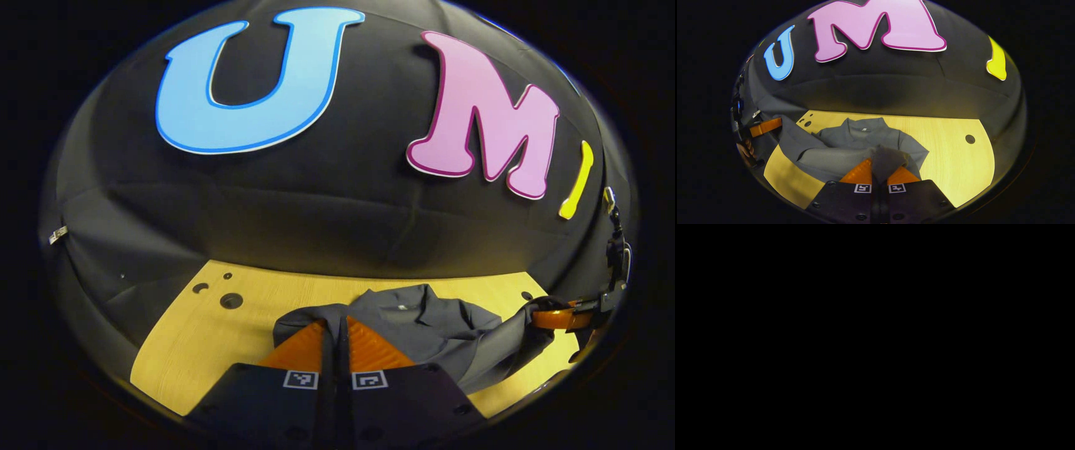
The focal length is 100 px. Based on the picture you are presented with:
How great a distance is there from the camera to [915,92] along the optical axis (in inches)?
11.71

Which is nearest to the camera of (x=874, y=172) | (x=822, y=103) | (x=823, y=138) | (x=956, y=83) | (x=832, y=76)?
(x=874, y=172)

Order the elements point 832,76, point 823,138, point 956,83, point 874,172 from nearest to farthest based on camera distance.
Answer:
point 874,172 < point 956,83 < point 832,76 < point 823,138

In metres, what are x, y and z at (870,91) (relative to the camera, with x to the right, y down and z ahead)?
(-0.021, -0.090, 0.337)

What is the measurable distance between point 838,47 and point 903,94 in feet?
0.86

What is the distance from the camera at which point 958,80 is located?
0.682 ft

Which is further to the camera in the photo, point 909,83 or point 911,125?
point 911,125

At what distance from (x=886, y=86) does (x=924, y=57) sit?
0.523ft

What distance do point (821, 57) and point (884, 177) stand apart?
34.9 centimetres

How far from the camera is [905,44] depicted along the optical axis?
0.555ft

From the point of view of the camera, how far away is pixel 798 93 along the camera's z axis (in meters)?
0.42

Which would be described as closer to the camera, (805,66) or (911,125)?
(805,66)

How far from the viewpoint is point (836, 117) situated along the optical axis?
1.718ft

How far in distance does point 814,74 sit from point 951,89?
480mm

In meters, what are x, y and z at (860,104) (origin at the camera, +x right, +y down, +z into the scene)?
(-0.071, -0.047, 0.426)

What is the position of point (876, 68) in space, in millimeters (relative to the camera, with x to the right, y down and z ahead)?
(-2, -143, 250)

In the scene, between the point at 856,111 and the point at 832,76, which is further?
the point at 856,111

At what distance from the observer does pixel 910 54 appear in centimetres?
19.2

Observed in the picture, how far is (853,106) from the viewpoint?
0.45 m

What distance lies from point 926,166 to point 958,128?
0.837 ft

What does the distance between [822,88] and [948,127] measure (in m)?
0.57

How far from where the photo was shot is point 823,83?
331 mm

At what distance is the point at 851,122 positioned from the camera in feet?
1.49
